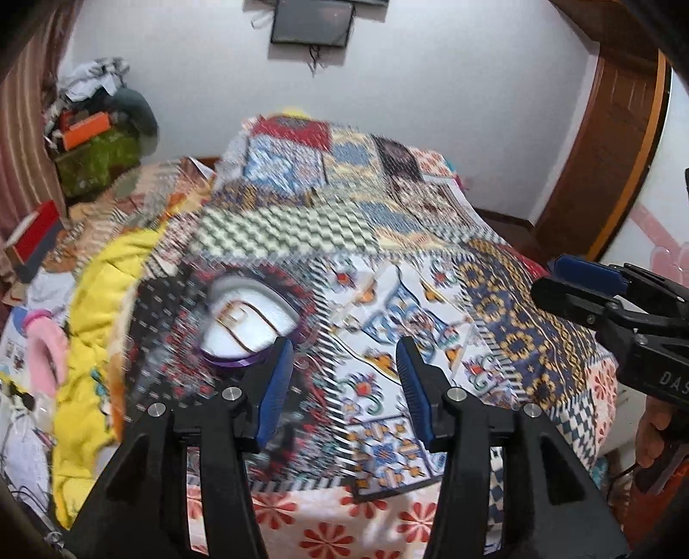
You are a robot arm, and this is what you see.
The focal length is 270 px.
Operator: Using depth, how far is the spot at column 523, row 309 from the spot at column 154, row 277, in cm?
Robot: 47.9cm
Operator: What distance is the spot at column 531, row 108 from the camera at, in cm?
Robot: 125.1cm
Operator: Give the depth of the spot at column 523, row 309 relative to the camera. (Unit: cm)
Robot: 28.9cm
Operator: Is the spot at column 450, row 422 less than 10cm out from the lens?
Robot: yep
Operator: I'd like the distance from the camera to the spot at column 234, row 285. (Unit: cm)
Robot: 25.7cm
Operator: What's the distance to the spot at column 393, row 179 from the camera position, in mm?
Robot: 716mm
